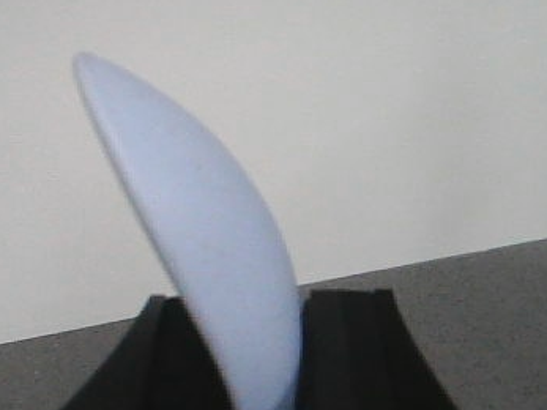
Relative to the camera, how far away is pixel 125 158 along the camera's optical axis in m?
0.09

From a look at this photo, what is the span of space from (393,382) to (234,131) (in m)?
0.59

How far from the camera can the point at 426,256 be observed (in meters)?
0.78

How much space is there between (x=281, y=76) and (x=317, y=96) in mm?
39

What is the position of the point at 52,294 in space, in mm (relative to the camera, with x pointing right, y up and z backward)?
(-194, -78, -695)

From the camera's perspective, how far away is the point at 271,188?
706mm

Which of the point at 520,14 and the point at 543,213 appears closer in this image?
the point at 520,14

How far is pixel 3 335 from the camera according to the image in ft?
2.29

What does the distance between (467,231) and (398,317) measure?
2.260ft

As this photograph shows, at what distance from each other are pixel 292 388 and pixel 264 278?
14 millimetres

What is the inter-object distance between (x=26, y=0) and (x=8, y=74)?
61 mm

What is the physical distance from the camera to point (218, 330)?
0.09m

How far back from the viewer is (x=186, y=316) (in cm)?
11.2

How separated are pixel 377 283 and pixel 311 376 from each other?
66.3 cm

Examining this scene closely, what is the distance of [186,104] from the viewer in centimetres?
65.4

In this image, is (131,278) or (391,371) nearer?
(391,371)

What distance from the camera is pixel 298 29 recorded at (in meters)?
0.65

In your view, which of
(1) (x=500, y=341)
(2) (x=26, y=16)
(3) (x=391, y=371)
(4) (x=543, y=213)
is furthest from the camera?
(4) (x=543, y=213)

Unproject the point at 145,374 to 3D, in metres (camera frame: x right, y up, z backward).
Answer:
(-0.015, -0.020, -0.094)

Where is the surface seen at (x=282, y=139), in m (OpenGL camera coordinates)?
(0.009, 0.058, -0.689)

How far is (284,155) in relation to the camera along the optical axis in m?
0.69

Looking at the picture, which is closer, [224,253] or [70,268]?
[224,253]

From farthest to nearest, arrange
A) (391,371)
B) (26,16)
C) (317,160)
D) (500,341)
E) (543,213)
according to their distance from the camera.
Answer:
(543,213) > (317,160) > (500,341) > (26,16) > (391,371)
